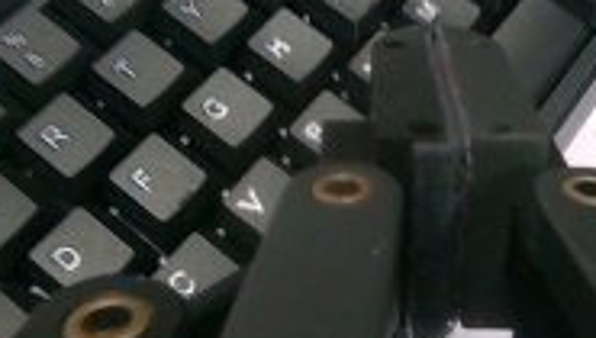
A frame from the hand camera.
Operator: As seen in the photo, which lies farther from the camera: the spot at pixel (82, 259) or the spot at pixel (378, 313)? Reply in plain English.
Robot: Looks like the spot at pixel (82, 259).
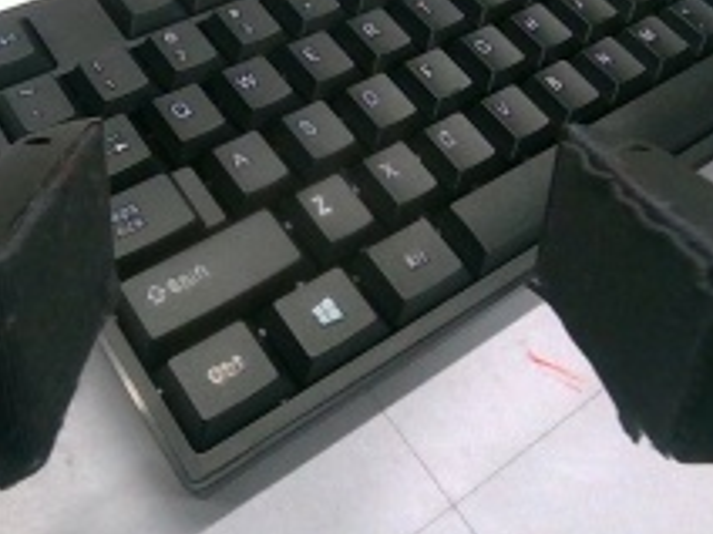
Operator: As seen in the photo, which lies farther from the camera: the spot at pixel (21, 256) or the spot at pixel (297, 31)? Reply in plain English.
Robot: Looks like the spot at pixel (297, 31).
